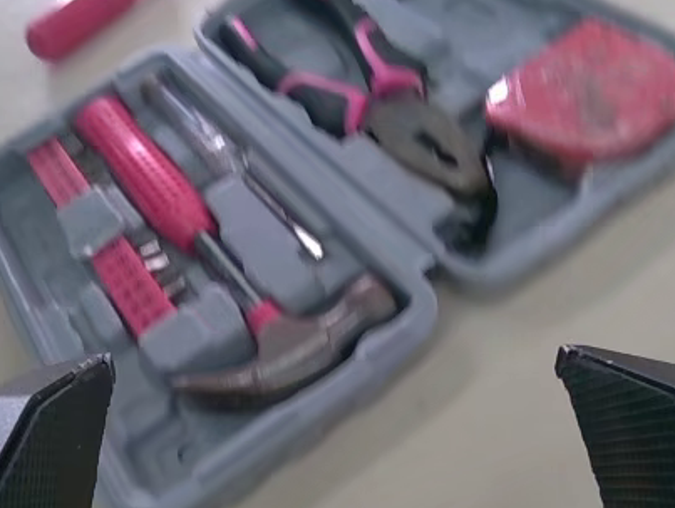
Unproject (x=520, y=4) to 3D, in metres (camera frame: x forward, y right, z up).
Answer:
(0.285, 0.074, 0.101)

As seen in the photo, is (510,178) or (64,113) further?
(64,113)

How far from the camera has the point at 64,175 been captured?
0.903 ft

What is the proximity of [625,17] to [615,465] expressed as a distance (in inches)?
8.34

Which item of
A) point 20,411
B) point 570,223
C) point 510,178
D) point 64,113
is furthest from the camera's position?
point 64,113

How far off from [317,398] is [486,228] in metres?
0.082

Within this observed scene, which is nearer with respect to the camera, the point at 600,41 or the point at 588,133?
the point at 588,133

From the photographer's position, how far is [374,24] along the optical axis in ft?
0.948

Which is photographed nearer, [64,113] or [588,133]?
[588,133]

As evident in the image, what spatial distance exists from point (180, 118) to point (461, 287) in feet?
0.463

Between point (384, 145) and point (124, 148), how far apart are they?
4.37 inches

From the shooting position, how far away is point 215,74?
29.3 cm

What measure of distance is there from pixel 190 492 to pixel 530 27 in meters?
0.219

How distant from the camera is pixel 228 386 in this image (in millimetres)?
195

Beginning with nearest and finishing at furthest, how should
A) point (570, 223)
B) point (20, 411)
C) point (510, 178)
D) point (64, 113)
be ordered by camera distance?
point (20, 411)
point (570, 223)
point (510, 178)
point (64, 113)

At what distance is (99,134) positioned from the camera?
11.26 inches

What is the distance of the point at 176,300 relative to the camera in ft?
0.758

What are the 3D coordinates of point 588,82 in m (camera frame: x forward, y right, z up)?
(0.239, 0.085, 0.058)

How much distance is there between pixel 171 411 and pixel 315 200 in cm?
8.9

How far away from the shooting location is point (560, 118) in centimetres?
23.3

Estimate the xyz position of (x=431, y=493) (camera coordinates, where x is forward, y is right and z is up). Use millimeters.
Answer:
(187, 27, -69)

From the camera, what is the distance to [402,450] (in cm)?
19.7

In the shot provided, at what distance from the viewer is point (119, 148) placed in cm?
27.8
